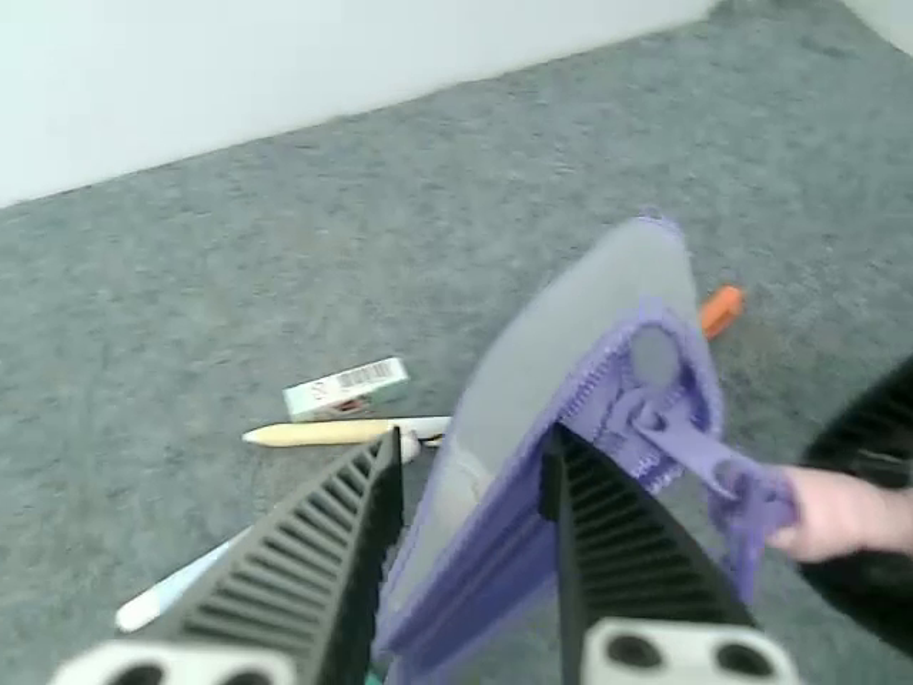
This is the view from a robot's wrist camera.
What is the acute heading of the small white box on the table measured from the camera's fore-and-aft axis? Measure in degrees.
64°

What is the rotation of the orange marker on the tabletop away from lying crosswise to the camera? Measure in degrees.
44°

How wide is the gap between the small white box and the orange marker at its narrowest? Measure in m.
0.17 m

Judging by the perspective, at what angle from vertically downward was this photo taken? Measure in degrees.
37°

